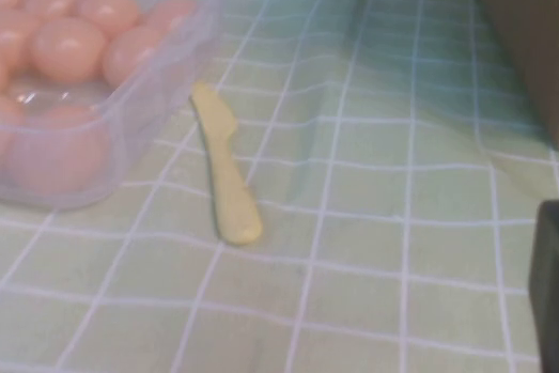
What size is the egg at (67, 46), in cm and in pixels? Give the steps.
Actual span ≈ 4.5 cm
Opposite edges: (60, 82), (74, 19)
Span in the image = √((74 − 60)² + (82 − 19)²) = 65 px
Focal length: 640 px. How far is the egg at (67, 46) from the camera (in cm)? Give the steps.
Distance from the camera = focal length × actual span ÷ span in the image = 640 × 4.5 ÷ 65 = 44.3 cm
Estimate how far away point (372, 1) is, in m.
0.596
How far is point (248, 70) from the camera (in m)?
0.483
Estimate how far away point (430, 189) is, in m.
0.370
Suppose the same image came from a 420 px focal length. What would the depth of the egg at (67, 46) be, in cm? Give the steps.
Distance from the camera = focal length × actual span ÷ span in the image = 420 × 4.5 ÷ 65 = 29.1 cm
